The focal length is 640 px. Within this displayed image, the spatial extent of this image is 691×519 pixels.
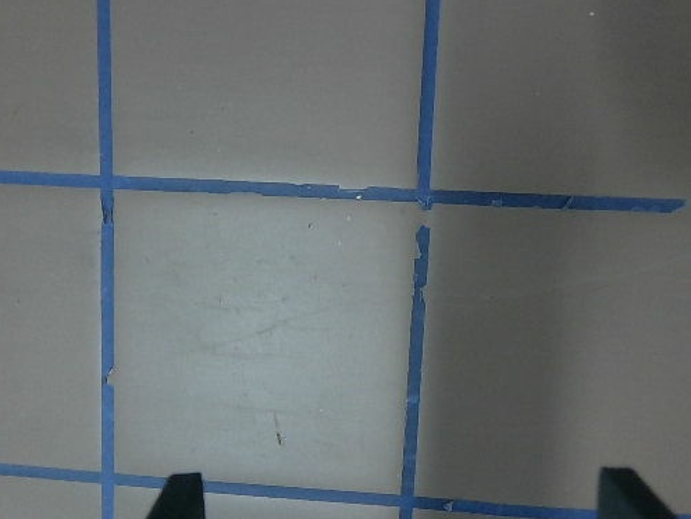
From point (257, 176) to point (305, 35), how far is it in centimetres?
10.6

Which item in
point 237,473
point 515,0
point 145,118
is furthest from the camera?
point 237,473

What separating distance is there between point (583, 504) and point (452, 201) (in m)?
0.255

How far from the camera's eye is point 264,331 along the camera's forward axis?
0.494 m

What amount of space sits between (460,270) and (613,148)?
138mm

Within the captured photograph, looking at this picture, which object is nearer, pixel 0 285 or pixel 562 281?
pixel 562 281

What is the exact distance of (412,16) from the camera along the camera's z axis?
0.451 metres

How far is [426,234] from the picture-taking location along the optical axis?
47.3cm

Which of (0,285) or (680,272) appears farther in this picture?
(0,285)

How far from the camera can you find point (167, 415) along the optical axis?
0.510 meters

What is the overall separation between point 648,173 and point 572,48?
0.104 metres

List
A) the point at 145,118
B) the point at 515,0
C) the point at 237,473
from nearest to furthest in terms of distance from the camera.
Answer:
the point at 515,0, the point at 145,118, the point at 237,473

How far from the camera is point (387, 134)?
46.5cm

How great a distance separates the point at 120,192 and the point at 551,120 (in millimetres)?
322

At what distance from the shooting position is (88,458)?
52.1cm

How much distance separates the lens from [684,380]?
1.560 feet

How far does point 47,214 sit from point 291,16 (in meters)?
0.238

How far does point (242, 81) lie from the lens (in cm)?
46.7

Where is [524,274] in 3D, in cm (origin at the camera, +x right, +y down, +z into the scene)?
(13.2, 1.1, 47.3)

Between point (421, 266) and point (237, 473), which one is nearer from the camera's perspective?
point (421, 266)

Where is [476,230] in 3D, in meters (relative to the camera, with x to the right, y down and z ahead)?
(0.096, -0.021, 0.470)

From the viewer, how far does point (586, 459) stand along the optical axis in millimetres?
490

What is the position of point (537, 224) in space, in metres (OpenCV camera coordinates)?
(0.139, -0.025, 0.467)
